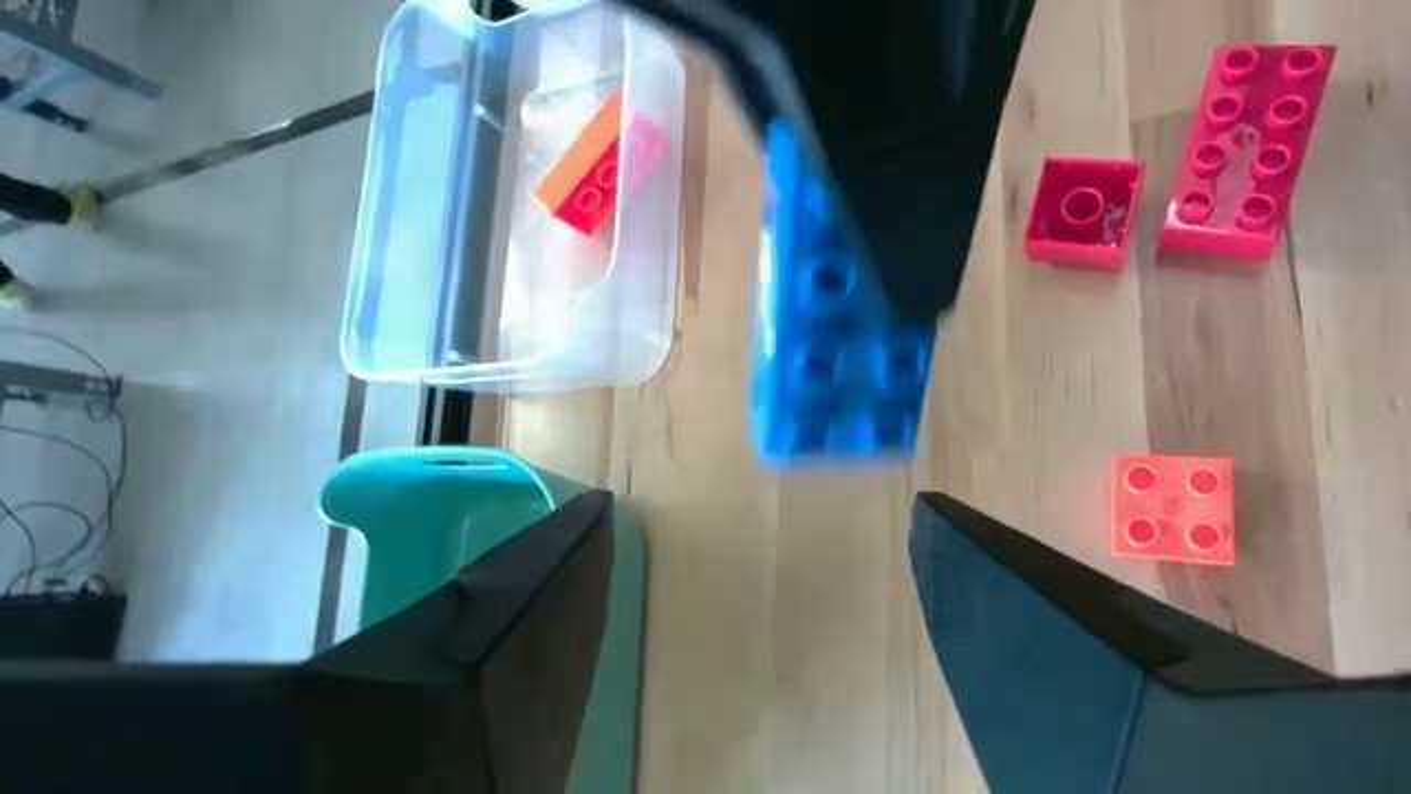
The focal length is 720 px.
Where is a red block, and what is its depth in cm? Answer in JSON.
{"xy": [1266, 80], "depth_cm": 22.2}
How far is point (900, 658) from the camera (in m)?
0.263
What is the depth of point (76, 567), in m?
2.363
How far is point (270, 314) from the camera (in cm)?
207.9
